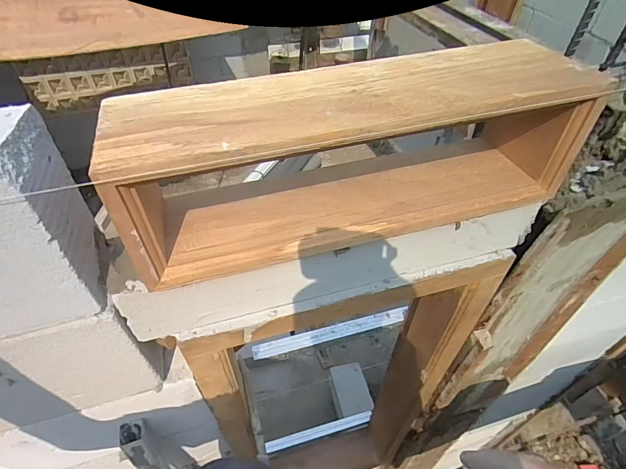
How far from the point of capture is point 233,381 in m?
0.602

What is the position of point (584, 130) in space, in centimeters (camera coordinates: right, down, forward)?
(30.2, -11.6, 43.5)

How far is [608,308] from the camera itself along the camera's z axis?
1.178m

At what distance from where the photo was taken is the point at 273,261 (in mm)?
414

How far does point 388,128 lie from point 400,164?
0.180 metres

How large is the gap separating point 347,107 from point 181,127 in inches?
6.02

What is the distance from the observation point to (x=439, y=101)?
361mm

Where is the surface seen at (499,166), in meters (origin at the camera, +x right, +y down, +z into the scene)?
(0.243, -0.089, 0.504)

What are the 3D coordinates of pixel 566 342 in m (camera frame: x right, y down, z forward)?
(0.833, 0.356, 1.281)

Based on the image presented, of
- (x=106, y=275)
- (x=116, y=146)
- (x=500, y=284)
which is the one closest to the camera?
(x=116, y=146)

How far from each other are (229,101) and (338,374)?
2523 millimetres

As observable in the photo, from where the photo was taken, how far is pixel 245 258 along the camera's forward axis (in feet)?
1.315

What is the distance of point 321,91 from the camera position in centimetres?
38.0

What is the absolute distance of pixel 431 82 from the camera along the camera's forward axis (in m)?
0.396

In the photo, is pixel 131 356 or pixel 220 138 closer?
pixel 220 138

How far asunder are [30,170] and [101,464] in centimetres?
76.2

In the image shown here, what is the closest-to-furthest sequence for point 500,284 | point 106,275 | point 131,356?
point 106,275 → point 131,356 → point 500,284

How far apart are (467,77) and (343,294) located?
29.9cm

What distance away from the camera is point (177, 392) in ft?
1.881

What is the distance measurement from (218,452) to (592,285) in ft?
2.869

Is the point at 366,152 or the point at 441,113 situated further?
the point at 366,152

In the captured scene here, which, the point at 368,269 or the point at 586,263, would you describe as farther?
the point at 586,263

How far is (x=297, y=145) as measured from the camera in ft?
1.059
